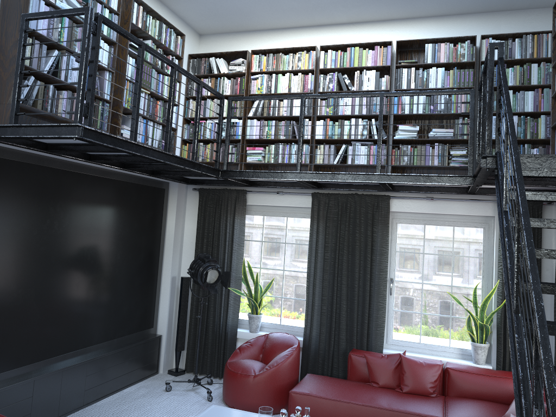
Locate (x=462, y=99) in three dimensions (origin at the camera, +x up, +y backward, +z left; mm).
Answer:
(975, -5236, -2006)

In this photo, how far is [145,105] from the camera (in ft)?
16.7

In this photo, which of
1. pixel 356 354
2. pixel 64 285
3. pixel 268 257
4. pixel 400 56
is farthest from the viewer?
pixel 268 257

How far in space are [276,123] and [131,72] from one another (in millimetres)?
1847

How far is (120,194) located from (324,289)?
2569mm

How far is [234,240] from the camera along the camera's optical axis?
6.15 meters

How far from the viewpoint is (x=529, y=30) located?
5.34m

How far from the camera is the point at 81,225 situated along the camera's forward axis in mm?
4793

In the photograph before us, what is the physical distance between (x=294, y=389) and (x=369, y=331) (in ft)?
3.97

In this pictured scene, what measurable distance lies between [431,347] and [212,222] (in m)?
3.04

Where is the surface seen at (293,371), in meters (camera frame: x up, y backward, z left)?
(-1.93, -5.11, -0.16)

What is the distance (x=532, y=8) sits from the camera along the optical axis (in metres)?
5.35

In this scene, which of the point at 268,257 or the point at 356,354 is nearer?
the point at 356,354

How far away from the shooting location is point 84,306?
488cm

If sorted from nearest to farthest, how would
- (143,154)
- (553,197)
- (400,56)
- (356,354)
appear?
(553,197) < (143,154) < (356,354) < (400,56)

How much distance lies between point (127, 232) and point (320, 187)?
2.33m

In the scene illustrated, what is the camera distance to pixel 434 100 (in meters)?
5.33

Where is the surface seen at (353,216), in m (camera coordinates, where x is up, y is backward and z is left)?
(-0.33, -5.67, -0.89)

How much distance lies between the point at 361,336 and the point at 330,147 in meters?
2.19

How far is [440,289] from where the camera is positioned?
5502 millimetres

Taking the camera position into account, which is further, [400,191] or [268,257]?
[268,257]

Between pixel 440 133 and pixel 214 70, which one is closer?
pixel 440 133

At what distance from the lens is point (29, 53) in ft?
12.1
